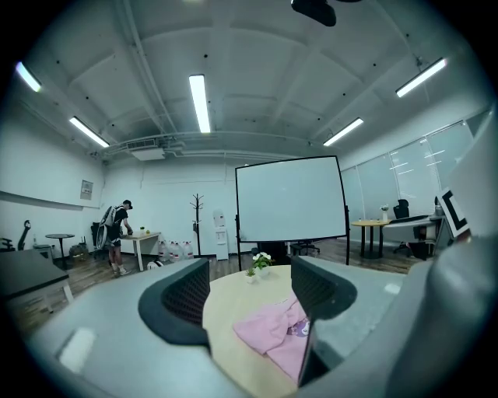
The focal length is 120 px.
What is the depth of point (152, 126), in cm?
221.0
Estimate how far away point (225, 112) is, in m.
2.516
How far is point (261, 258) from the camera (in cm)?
68.0
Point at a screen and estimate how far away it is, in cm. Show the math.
Location: (289, 198)
Edges: (288, 160), (293, 241)
Span in the image = √((293 - 288)² + (241 - 160)²) = 81 px
Actual span ≈ 88.9 cm
Distance = focal length × actual span / span in the image = 120 × 88.9 / 81 = 131.7 cm
